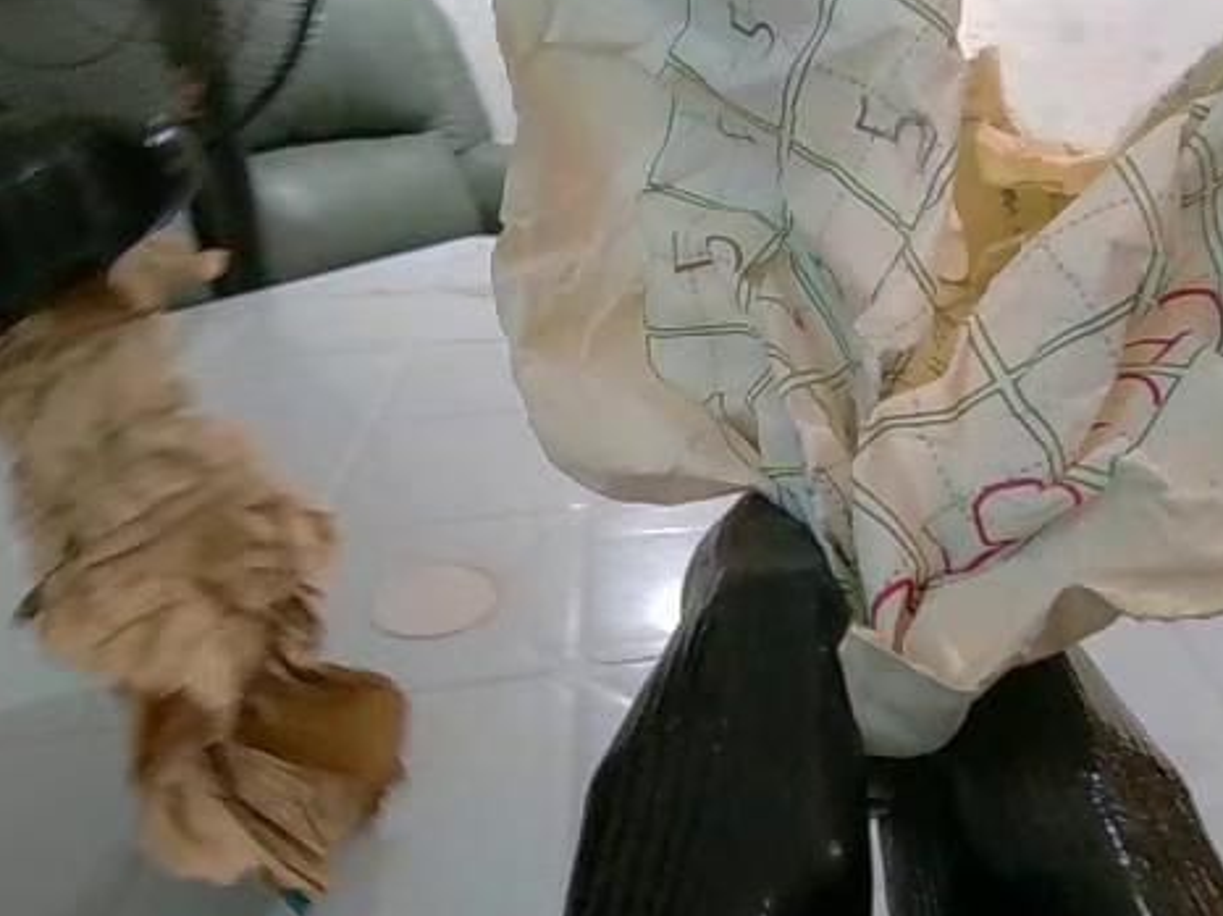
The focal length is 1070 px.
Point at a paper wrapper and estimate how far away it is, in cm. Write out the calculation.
Position in the image: (179, 560)
Edge pixels: (56, 299), (325, 883)
Span in the image = √((325 - 56)² + (883 - 299)²) = 643 px
Actual span ≈ 14.8 cm
Depth = focal length × actual span / span in the image = 1070 × 14.8 / 643 = 24.6 cm
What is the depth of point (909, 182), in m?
0.092
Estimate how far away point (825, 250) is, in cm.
9.4
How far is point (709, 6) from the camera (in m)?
0.101
